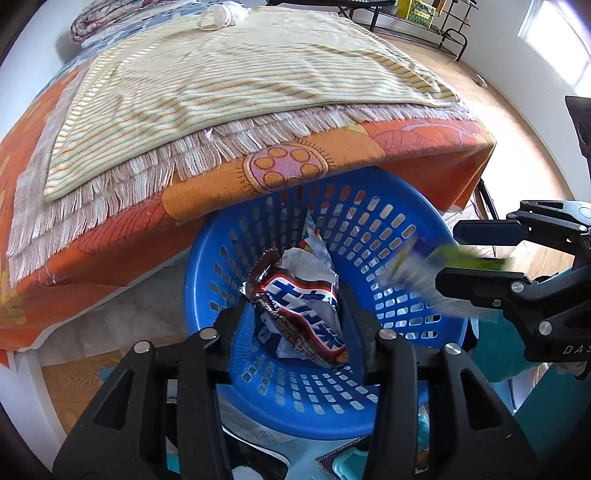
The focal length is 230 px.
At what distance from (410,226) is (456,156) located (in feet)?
0.437

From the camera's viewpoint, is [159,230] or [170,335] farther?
[170,335]

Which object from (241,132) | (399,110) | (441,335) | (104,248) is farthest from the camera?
(399,110)

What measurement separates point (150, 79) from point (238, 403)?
0.309 metres

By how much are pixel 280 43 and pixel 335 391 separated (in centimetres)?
42.9

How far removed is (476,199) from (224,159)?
2.575 ft

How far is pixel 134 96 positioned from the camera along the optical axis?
150 millimetres

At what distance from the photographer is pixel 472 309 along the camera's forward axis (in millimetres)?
98

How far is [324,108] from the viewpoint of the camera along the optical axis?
172 mm

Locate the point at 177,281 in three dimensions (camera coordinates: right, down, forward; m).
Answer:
(-0.220, 0.089, 0.373)

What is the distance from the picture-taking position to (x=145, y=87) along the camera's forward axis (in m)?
0.158

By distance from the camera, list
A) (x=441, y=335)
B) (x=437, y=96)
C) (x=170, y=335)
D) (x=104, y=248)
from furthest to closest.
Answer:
(x=170, y=335), (x=437, y=96), (x=441, y=335), (x=104, y=248)

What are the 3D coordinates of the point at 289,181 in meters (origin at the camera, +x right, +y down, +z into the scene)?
(-0.005, -0.033, 0.140)

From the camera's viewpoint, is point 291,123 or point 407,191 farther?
point 407,191

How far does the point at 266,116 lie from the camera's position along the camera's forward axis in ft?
0.515

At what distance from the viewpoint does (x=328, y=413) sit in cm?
14.4

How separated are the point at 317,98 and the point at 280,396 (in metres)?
0.260

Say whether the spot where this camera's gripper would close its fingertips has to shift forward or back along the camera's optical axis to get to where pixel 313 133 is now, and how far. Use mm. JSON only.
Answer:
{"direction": "forward", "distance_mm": 28}

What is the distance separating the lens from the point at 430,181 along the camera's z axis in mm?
312

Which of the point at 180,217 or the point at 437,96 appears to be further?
the point at 437,96

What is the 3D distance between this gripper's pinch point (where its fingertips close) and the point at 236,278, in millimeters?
157

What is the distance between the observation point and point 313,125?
0.161 m

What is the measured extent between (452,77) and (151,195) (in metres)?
2.072

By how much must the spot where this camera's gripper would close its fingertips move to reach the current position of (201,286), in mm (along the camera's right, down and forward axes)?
(-74, 7, 34)

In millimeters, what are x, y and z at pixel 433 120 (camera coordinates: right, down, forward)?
(159, -132, 206)

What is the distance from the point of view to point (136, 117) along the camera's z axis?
13.9 cm

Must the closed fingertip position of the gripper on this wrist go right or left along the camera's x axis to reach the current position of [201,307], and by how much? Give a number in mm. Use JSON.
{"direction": "left", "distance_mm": 72}
